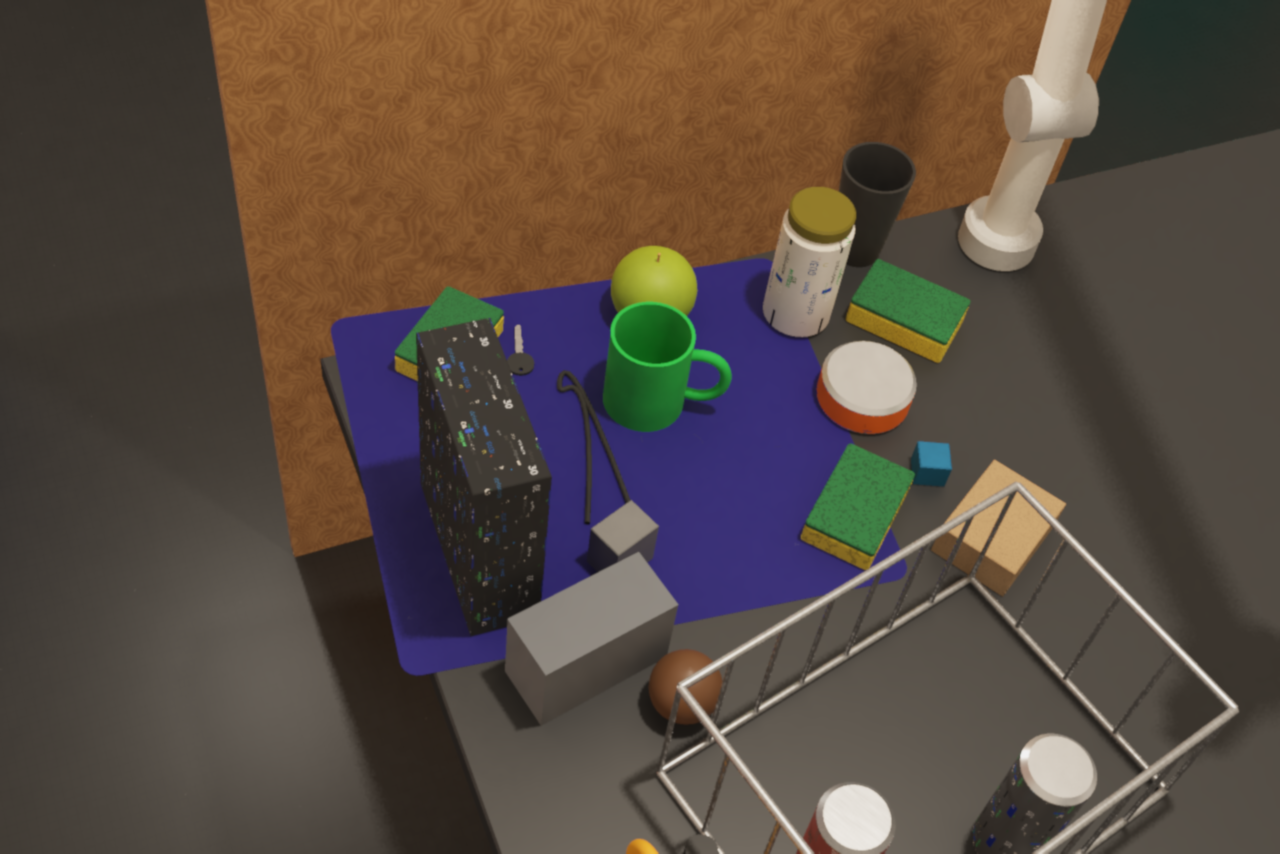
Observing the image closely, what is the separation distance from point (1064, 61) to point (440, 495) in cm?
65.4

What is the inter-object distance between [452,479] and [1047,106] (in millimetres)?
635

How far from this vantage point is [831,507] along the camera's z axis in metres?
1.304

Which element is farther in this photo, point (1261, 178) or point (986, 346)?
point (1261, 178)

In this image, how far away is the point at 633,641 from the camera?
1.174m

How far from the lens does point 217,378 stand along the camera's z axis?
233.5 cm

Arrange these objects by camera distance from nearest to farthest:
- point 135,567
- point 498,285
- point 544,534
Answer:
point 544,534
point 498,285
point 135,567

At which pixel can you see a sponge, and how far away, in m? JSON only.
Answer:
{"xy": [857, 506], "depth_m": 1.308}

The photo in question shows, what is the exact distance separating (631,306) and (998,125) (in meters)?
0.871

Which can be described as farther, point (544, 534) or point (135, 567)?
point (135, 567)

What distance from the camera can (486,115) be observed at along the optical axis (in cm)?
165.3

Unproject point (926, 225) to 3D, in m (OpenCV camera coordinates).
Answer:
(0.286, -0.201, 1.557)

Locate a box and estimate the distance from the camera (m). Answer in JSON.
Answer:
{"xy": [481, 473], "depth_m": 1.084}

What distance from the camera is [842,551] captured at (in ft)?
4.257

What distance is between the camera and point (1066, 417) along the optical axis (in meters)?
1.424

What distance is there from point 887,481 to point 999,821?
1.056ft

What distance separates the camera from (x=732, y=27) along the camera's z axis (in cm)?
169.1

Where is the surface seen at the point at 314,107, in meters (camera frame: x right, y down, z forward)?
(-0.324, -0.318, 1.555)

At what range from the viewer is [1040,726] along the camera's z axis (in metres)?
1.231
